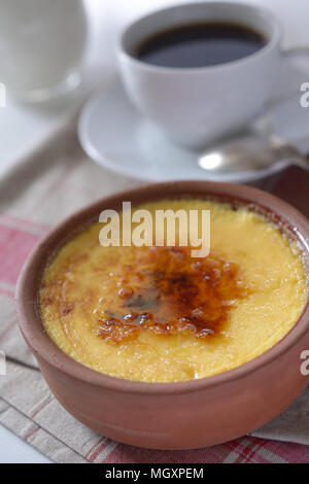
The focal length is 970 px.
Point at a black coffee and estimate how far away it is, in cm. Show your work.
Pixel: (200, 45)
Endpoints: (134, 53), (266, 39)
Size in pixels = sqrt((266 - 134)**2 + (53 - 39)**2) = 133 px
True size ~ 7.2 cm
Depth = focal length * true size / size in pixels = 970 * 7.2 / 133 = 52.5 cm
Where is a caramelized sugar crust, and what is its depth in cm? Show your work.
Pixel: (172, 296)
Endpoints: (98, 318), (242, 280)
Size in pixels = sqrt((242 - 98)**2 + (318 - 280)**2) = 149 px
True size ~ 5.9 cm
Depth = focal length * true size / size in pixels = 970 * 5.9 / 149 = 38.4 cm
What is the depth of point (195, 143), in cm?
50.9
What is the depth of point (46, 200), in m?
0.504
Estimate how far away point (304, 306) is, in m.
0.360
